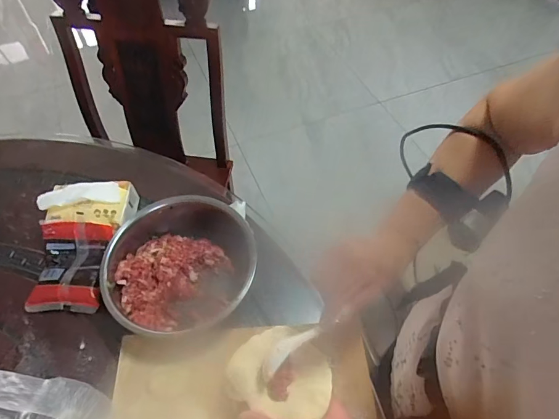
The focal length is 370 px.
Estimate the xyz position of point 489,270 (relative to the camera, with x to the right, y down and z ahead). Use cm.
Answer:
(16.3, 4.7, 29.7)

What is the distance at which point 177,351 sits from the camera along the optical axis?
53.2 centimetres

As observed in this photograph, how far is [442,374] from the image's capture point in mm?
339

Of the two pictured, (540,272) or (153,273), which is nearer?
(540,272)

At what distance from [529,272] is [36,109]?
2442 mm

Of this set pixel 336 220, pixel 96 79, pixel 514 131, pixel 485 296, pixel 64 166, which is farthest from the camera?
pixel 336 220

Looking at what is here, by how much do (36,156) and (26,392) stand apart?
491mm

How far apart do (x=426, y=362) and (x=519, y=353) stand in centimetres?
12.4

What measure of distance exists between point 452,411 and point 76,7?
109.2 centimetres

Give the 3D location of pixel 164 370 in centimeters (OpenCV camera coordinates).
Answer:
(-16.1, 22.3, 51.7)

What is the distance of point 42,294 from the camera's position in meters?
0.57

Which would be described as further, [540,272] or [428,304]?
[428,304]

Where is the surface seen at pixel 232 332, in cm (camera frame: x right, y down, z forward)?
(-7.0, 18.2, 55.2)

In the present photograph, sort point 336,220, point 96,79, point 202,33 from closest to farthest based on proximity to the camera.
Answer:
point 202,33 → point 96,79 → point 336,220

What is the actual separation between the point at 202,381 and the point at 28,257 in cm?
39.0

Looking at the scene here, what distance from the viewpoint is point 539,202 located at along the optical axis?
265mm

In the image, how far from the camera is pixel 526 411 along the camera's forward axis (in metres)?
0.26

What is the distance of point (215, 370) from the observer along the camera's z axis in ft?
1.72

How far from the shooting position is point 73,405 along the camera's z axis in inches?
18.54

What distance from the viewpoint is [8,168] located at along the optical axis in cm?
75.9

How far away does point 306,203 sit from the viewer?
1757 millimetres

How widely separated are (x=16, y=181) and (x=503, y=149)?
2.758 feet

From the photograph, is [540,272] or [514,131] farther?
[514,131]
